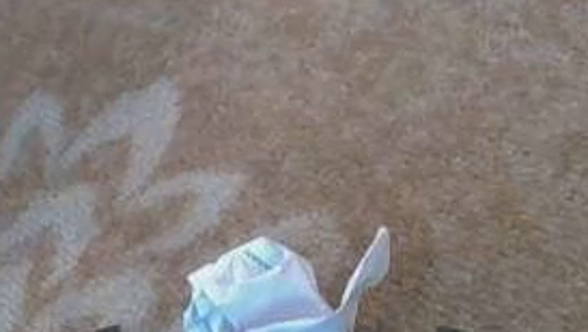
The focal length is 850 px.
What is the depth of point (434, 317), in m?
0.247
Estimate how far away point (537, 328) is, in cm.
23.5
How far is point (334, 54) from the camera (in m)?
0.319
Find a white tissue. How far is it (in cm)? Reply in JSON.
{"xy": [261, 324], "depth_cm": 23.4}
